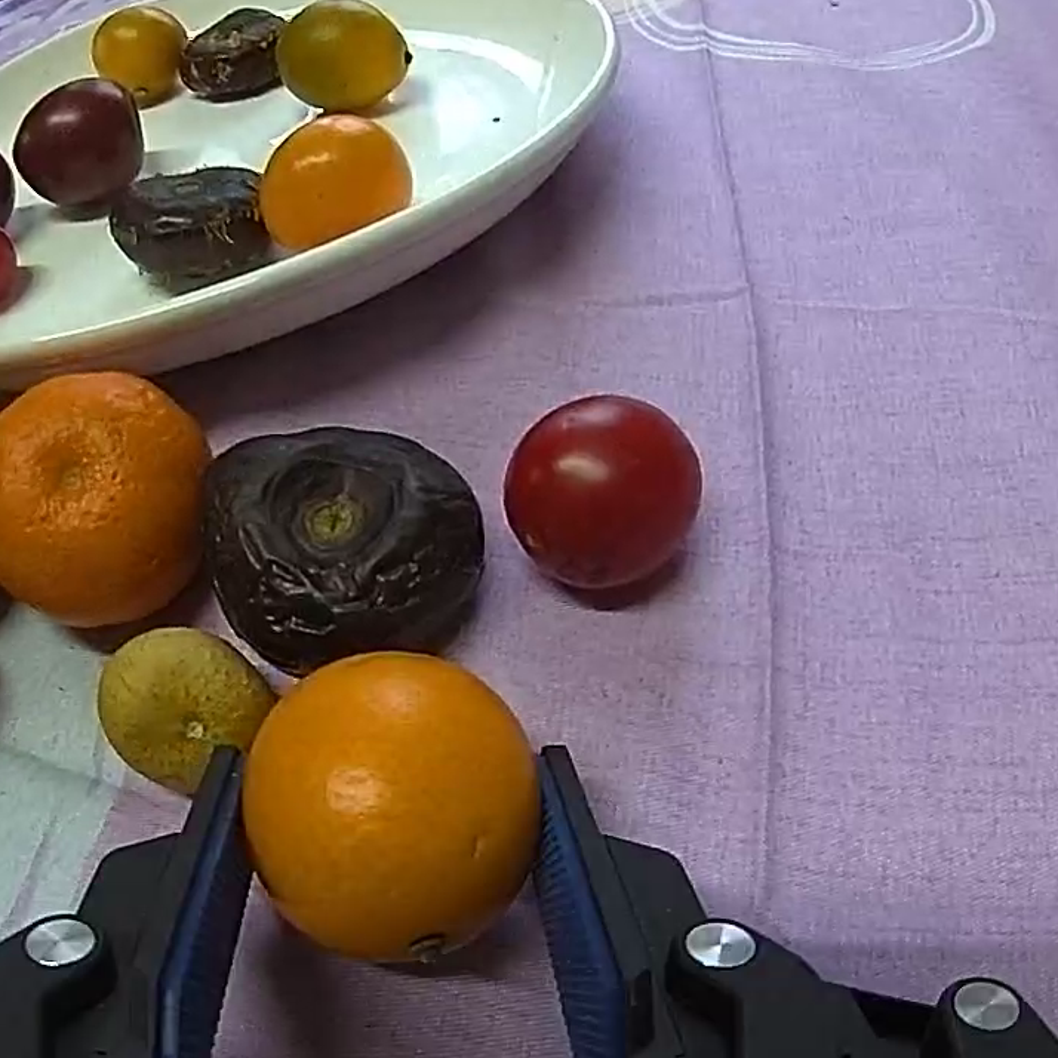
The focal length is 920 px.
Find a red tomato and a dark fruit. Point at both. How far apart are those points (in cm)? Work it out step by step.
Red tomato: pixel (606, 477), depth ≈ 13.7 cm
Dark fruit: pixel (343, 538), depth ≈ 14.3 cm
Gap across the image ≈ 4.1 cm
Depth gap = 14.3 - 13.7 = 0.6 cm
Straight-line distance = √(gap across the image² + depth gap²) = √(4.1² + 0.6²) = 4.1 cm
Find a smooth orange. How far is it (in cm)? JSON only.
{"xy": [391, 772], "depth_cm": 9.9}
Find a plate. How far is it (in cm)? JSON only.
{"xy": [516, 49], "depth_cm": 26.9}
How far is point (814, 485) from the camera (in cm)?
15.5
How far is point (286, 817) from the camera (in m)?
0.101
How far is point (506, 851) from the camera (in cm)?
10.1
